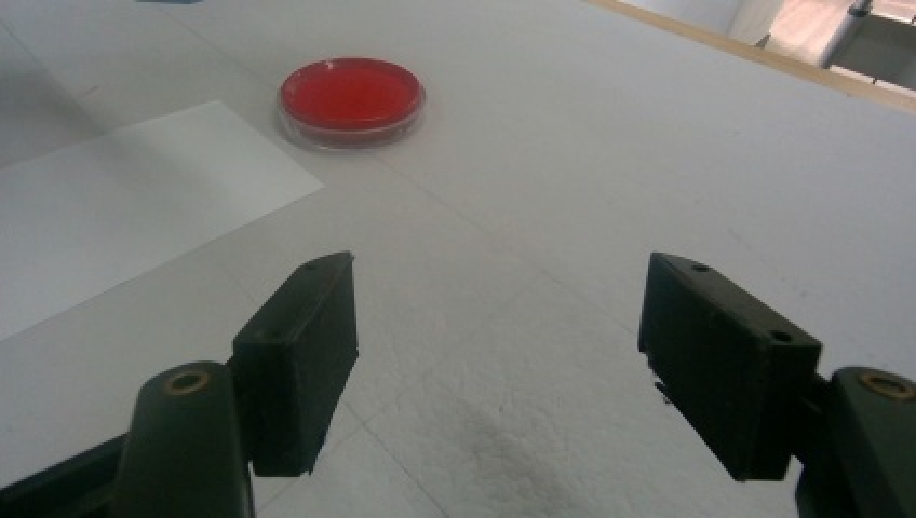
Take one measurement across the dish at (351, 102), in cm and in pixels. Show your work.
True span ≈ 7.4 cm
Edge pixels: (279, 102), (422, 102)
Span in pixels = 422 − 279 = 143 px
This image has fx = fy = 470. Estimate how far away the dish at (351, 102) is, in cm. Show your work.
Depth = focal length × true span ÷ span in pixels = 470 × 7.4 ÷ 143 = 24.3 cm
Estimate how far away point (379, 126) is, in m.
0.236
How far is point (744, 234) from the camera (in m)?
0.216
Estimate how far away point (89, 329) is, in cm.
15.8
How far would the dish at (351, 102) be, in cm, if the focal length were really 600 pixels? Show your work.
Depth = focal length × true span ÷ span in pixels = 600 × 7.4 ÷ 143 = 31.0 cm
